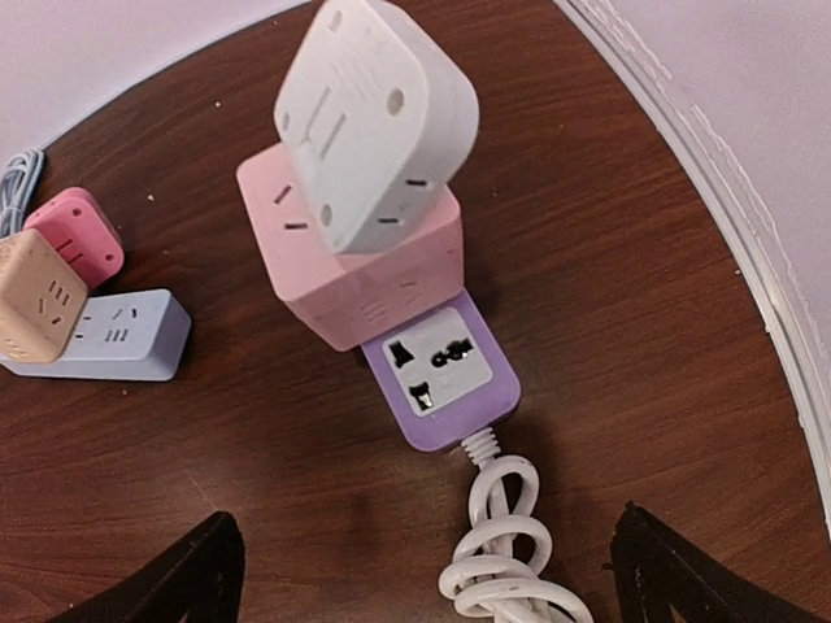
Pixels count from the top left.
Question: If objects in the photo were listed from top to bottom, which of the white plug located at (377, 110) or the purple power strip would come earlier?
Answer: The white plug.

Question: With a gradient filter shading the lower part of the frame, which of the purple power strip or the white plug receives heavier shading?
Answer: The purple power strip.

